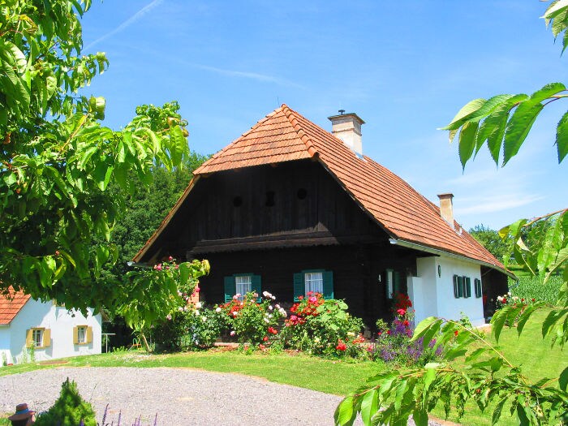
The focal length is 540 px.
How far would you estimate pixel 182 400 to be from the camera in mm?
9055

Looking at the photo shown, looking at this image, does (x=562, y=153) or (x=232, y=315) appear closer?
(x=562, y=153)

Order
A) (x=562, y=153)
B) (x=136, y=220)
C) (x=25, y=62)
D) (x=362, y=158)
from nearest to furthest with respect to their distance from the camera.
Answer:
(x=562, y=153) < (x=25, y=62) < (x=362, y=158) < (x=136, y=220)

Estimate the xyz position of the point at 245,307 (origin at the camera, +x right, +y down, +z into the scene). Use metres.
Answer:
(-1.06, 2.61, 14.95)

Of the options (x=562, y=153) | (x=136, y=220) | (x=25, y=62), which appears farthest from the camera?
(x=136, y=220)

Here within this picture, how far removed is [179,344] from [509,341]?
11.1 metres

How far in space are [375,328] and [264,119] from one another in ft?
24.8

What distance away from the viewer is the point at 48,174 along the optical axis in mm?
3324

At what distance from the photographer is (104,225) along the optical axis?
12.6ft

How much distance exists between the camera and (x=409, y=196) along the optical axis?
23.0m

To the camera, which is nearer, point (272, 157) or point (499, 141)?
point (499, 141)

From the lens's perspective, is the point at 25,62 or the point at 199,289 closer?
the point at 25,62

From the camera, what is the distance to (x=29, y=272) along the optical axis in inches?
130

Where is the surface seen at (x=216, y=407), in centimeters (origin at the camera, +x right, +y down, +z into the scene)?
(-107, 308, 862)

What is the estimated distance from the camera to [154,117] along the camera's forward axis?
3324mm

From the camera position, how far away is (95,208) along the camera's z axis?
387 centimetres

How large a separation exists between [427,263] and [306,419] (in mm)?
10794

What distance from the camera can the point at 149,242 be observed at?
17.2m

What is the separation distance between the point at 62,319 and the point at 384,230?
26.3 metres

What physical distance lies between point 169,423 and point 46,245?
4572 millimetres

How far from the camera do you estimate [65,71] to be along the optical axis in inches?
173

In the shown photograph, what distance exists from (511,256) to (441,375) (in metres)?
0.55

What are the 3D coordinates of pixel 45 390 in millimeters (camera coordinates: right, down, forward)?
(-4654, 3461, 10602)
